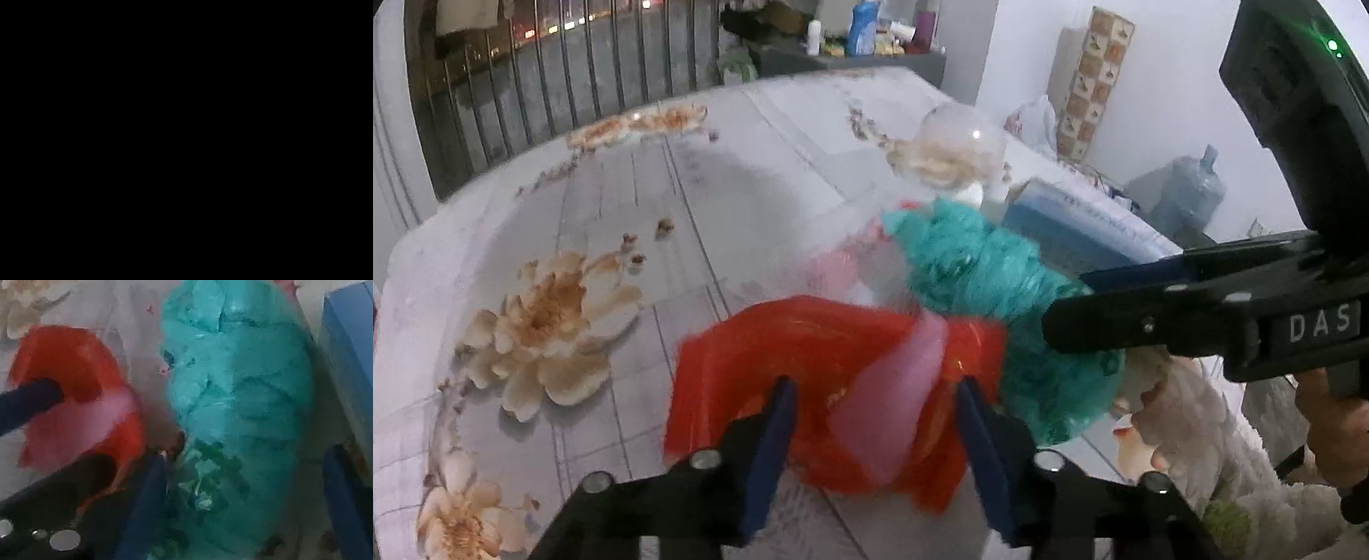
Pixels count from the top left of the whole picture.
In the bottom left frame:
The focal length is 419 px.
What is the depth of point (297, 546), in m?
0.137
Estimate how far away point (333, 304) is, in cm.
12.7
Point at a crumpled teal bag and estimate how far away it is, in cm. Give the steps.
Pixel: (236, 374)
Opposite edges: (176, 424), (306, 431)
Size in pixels = √((306 − 176)² + (431 − 424)²) = 130 px
Actual size ≈ 4.0 cm
Depth = focal length × actual size ÷ size in pixels = 419 × 4.0 ÷ 130 = 12.9 cm
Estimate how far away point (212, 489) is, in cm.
11.1
